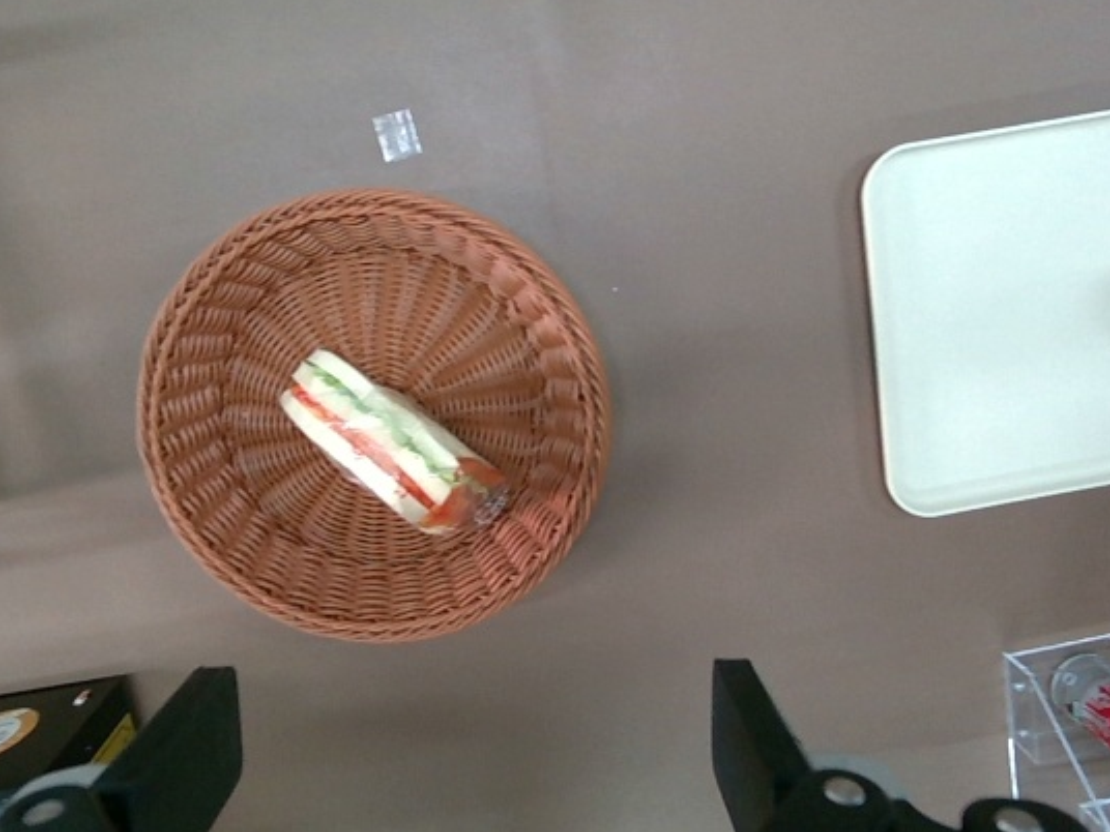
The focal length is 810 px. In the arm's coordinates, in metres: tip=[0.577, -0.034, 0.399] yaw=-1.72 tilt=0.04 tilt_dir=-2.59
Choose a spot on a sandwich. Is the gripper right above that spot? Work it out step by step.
Sandwich: at (394, 441)
Going straight down, the gripper lands at: (492, 346)
Offset right in the picture: about -0.057 m
Offset up in the picture: about -0.042 m
Picture right, in the arm's axes = (cos(yaw), sin(yaw)) = (cos(-1.72), sin(-1.72)) = (-0.149, -0.989)
Picture up, in the arm's axes = (-sin(yaw), cos(yaw)) = (0.989, -0.149)
Move = offset right * picture right + offset up * picture up = -0.057 * (-0.149, -0.989) + (-0.042) * (0.989, -0.149) = (-0.033, 0.063) m
New position = tip + move = (0.577, -0.034) + (-0.033, 0.063) = (0.544, 0.029) m
Distance to move = sqrt((-0.033)^2 + 0.063^2) = 0.071 m
Lined up (within 0.02 m)? 0.071 >= 0.02, so no
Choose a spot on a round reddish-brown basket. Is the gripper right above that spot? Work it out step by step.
Round reddish-brown basket: at (216, 532)
Going straight down, the gripper lands at: (492, 346)
Offset right in the picture: about -0.184 m
Offset up in the picture: about -0.115 m
Picture right, in the arm's axes = (cos(yaw), sin(yaw)) = (cos(-1.72), sin(-1.72)) = (-0.149, -0.989)
Picture up, in the arm's axes = (-sin(yaw), cos(yaw)) = (0.989, -0.149)
Move = offset right * picture right + offset up * picture up = -0.184 * (-0.149, -0.989) + (-0.115) * (0.989, -0.149) = (-0.086, 0.199) m
New position = tip + move = (0.577, -0.034) + (-0.086, 0.199) = (0.491, 0.165) m
Distance to move = sqrt((-0.086)^2 + 0.199^2) = 0.217 m
Lined up (within 0.02 m)? 0.217 >= 0.02, so no
